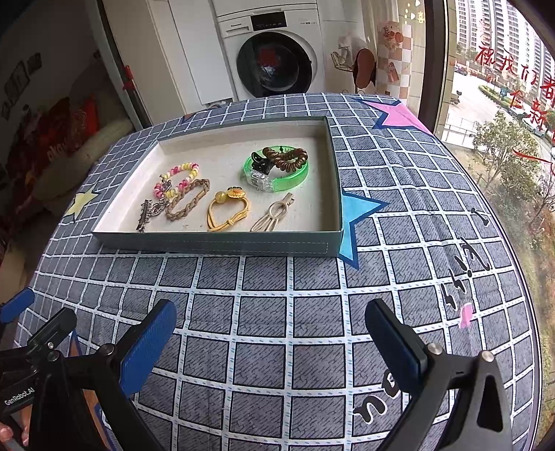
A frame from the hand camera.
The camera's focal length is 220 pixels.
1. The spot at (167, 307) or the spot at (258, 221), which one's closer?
spot at (167, 307)
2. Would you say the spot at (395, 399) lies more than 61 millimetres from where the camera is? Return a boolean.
True
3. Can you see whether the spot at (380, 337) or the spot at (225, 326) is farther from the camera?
spot at (225, 326)
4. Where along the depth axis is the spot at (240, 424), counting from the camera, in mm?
108
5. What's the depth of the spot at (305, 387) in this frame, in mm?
123
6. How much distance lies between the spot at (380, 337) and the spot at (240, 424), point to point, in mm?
116
